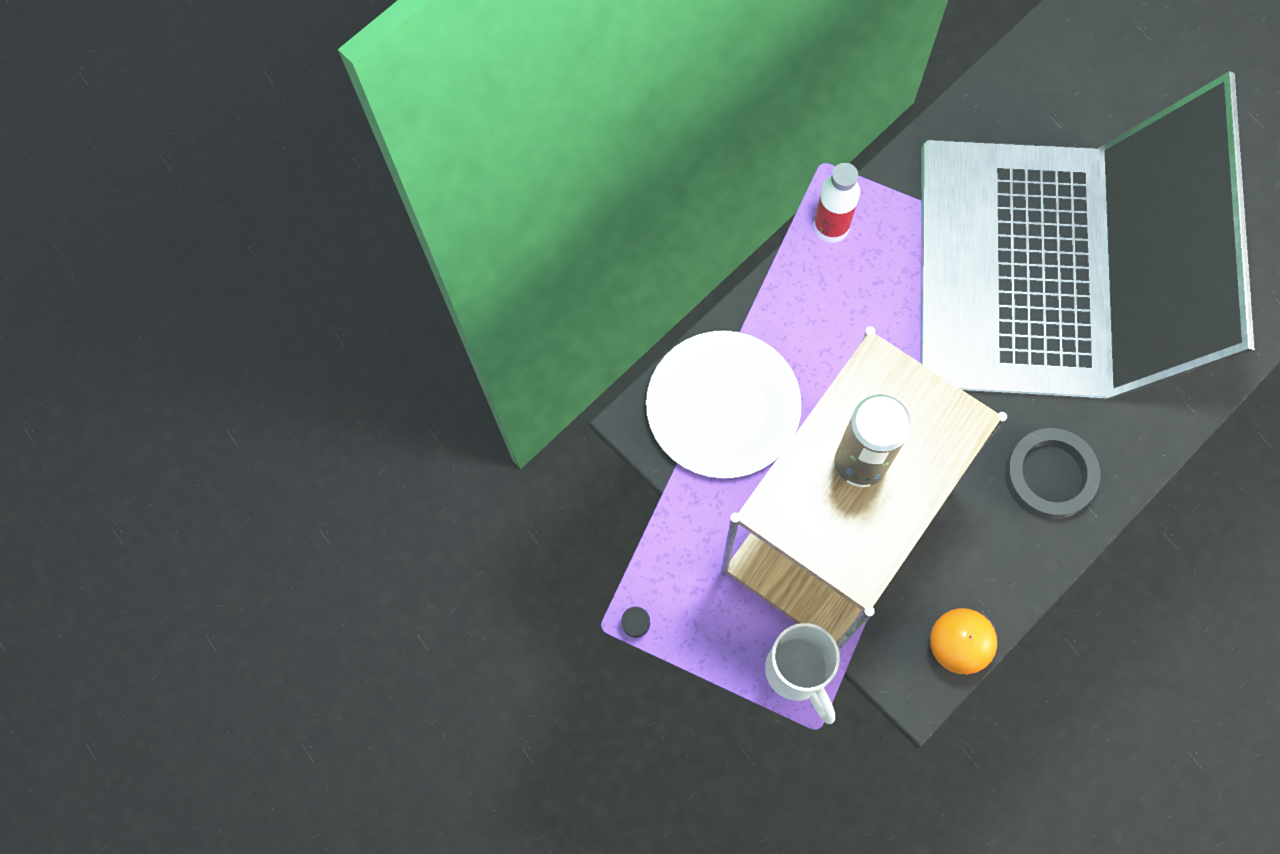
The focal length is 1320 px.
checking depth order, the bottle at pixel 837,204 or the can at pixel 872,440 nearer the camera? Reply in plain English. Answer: the can
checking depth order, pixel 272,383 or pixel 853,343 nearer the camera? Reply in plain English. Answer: pixel 853,343
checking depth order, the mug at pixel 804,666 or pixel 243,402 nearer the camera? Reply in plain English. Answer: the mug at pixel 804,666
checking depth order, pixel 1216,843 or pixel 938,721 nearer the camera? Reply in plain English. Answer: pixel 938,721
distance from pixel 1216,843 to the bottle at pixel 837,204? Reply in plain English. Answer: Just about 1.38 meters.
